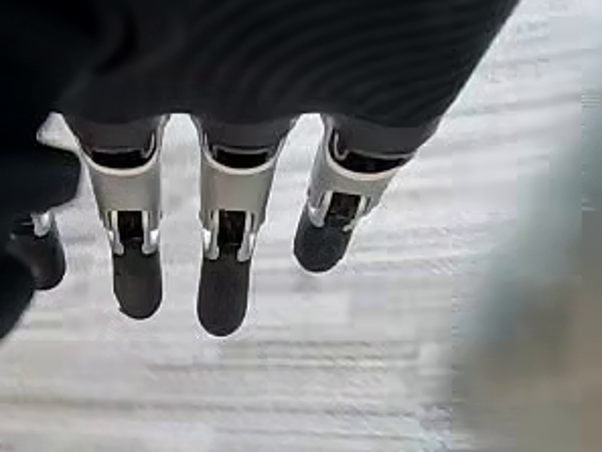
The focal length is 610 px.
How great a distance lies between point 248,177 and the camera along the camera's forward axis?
0.440 ft

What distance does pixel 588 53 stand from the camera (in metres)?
0.702

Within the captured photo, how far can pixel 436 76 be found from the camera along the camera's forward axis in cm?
8.3

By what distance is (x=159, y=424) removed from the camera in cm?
60.5

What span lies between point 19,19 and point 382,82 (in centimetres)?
4.5

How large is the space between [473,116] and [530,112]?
1.99 inches

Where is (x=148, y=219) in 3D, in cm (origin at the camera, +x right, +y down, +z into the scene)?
(-3.4, -0.2, 13.5)

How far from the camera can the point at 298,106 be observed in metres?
0.079

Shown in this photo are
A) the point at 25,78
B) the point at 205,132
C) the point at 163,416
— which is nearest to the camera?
the point at 25,78

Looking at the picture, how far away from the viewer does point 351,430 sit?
572mm

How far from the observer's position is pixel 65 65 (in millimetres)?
50

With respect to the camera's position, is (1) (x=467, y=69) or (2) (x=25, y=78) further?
(1) (x=467, y=69)

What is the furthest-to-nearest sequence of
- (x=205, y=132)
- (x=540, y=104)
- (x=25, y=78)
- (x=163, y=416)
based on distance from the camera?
(x=540, y=104), (x=163, y=416), (x=205, y=132), (x=25, y=78)

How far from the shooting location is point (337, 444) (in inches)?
22.38

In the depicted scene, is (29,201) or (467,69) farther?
(467,69)

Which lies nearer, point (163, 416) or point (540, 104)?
point (163, 416)

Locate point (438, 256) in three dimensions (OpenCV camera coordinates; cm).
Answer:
(13.0, 3.2, 63.5)

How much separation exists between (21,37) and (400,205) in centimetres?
63.3

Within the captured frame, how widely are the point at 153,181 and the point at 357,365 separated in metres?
0.506

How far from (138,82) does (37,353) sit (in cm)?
68.8

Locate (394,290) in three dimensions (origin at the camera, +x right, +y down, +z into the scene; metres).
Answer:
(0.089, 0.065, 0.627)

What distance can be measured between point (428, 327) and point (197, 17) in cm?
57.2

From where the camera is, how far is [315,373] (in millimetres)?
603
